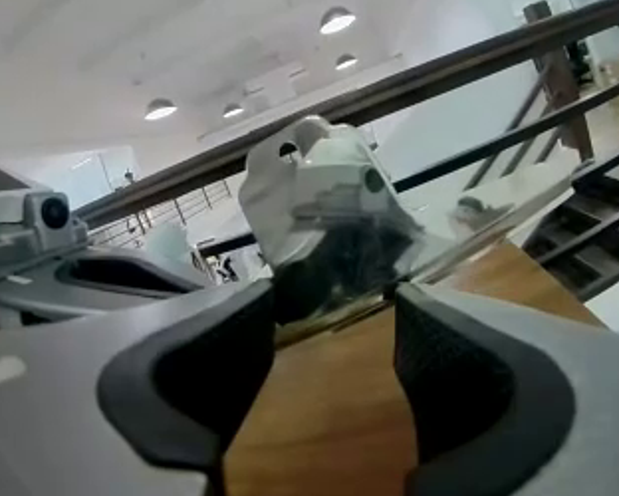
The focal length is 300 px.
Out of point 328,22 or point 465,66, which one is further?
point 328,22

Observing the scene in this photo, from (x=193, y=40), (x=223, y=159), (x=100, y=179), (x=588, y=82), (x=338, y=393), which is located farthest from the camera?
(x=100, y=179)

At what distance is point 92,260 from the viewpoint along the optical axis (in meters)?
0.154

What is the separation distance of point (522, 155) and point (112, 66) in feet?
18.433

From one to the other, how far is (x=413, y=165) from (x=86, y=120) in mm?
5957

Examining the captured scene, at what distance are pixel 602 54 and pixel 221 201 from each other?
7942mm

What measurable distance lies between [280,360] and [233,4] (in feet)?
15.812

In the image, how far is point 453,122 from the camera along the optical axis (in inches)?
70.53

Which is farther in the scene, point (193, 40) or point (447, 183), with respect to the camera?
point (193, 40)

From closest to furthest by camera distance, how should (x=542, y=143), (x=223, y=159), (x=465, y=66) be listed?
(x=465, y=66) < (x=223, y=159) < (x=542, y=143)

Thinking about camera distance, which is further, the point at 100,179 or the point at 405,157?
the point at 100,179

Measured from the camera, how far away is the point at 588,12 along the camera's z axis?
0.380 metres

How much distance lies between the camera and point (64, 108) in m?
4.084

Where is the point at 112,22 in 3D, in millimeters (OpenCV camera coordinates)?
(-2786, -2736, 2851)

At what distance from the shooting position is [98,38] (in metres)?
3.038

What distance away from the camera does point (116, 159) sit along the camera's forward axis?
5.739 metres

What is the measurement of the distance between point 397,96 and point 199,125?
732.5cm

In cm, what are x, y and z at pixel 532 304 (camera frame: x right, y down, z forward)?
(21.3, 7.0, 26.3)

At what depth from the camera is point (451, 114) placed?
178.1 centimetres

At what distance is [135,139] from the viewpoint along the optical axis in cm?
584.0

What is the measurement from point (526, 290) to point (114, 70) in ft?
18.761

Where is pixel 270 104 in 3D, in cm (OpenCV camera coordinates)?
(-94.7, -323.1, 628.9)

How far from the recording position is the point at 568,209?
66.61 inches
